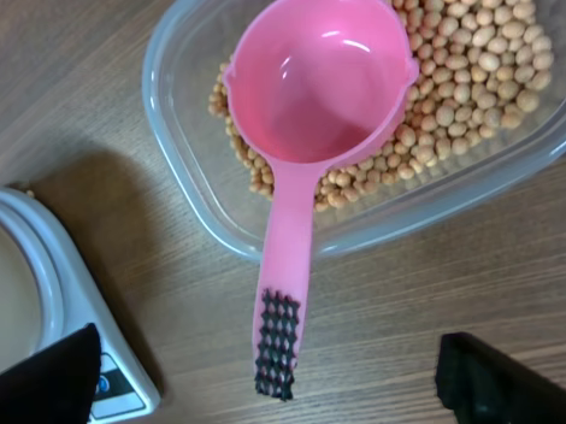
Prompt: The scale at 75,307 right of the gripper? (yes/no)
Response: No.

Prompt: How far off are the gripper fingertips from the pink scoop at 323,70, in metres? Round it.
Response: 0.13

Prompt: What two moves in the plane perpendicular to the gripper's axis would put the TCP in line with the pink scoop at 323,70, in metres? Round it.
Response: right by 0.02, up by 0.05

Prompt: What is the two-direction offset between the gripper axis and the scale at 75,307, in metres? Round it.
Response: left by 0.15, down by 0.12

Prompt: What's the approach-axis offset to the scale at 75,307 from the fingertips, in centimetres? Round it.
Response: 16

